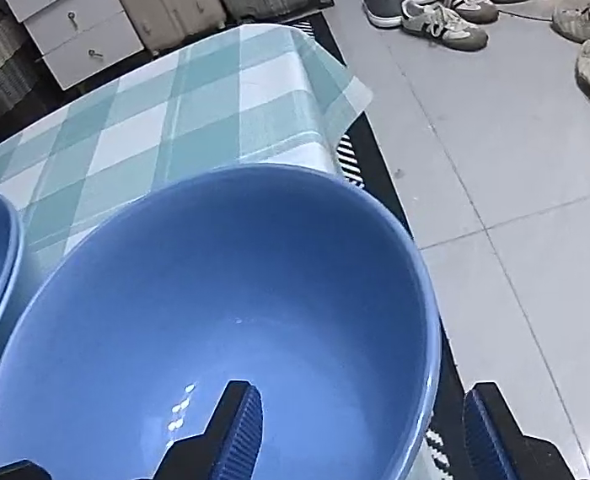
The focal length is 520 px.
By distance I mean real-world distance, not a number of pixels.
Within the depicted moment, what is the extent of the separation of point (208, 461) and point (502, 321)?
2.211 ft

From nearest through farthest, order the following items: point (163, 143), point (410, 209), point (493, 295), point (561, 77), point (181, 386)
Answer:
1. point (181, 386)
2. point (163, 143)
3. point (493, 295)
4. point (410, 209)
5. point (561, 77)

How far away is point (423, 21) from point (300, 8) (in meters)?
0.506

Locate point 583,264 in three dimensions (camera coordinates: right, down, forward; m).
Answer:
(0.432, 0.034, 0.689)

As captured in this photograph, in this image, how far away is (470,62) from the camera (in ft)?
3.681

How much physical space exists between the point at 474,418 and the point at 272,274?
4.57 inches

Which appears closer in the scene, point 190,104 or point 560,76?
point 190,104

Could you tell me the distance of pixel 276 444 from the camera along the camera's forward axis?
0.184 m

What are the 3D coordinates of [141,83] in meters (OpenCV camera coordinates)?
(-0.168, -0.167, 0.520)

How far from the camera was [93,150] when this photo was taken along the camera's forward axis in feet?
1.495

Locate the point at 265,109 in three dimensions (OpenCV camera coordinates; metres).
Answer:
(-0.024, -0.101, 0.392)

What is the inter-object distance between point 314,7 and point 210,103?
4.314ft

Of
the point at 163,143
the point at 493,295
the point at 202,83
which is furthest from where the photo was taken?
the point at 493,295

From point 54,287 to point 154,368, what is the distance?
0.179ft

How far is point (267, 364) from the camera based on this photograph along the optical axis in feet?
0.665

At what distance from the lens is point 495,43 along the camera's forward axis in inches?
45.10

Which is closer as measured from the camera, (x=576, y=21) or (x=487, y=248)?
(x=487, y=248)

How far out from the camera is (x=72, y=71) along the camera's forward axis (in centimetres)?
164.2

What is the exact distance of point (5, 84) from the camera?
162.3 cm

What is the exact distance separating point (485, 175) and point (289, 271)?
2.503 ft

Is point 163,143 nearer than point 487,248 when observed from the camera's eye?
Yes

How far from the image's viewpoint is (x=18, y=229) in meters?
0.230

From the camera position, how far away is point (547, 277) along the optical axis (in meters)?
0.699
